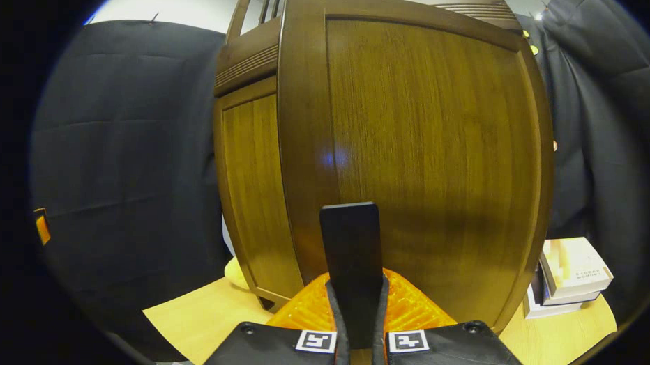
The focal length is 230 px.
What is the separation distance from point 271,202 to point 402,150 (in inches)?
10.40

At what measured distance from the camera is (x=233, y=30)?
40.8 cm

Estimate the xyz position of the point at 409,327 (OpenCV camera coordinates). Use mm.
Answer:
(31, 68, 69)

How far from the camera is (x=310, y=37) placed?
137 mm

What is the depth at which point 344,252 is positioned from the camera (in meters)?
0.116

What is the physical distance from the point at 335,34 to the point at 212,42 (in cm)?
136.7

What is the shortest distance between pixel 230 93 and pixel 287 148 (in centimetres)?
31.8

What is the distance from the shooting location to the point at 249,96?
1.153 ft

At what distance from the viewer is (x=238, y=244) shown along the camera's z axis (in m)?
0.445

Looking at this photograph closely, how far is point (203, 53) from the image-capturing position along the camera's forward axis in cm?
94.5

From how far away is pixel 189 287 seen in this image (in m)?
0.895

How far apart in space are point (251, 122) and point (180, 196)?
2.694ft

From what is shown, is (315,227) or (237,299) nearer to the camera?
(315,227)

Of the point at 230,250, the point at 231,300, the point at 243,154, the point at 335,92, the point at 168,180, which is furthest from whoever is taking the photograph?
the point at 230,250

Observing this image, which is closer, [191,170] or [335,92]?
[335,92]

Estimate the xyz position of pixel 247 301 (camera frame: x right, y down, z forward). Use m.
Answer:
(-0.247, 0.399, 0.554)

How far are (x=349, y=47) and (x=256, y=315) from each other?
0.657 metres

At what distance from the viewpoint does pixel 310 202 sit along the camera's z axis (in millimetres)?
160

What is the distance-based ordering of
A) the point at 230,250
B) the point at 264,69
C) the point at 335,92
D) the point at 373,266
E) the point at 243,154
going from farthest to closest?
the point at 230,250 > the point at 243,154 > the point at 264,69 > the point at 335,92 > the point at 373,266

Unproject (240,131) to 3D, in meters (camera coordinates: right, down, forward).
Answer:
(-0.155, -0.101, 0.375)

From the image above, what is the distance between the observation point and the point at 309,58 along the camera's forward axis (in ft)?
0.466

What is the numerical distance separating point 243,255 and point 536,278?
2.394 ft

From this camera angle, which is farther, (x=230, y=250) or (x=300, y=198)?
(x=230, y=250)
